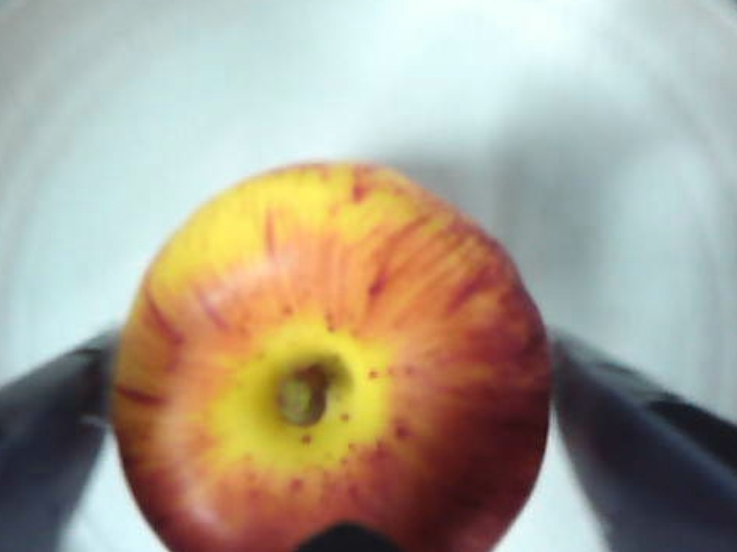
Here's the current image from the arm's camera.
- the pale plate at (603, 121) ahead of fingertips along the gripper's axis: 0.04 meters
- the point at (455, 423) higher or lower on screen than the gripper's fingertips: Lower
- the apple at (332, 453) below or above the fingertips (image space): Below
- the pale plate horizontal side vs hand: Right
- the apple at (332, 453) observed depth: 0.10 meters
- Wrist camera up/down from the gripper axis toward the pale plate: Up
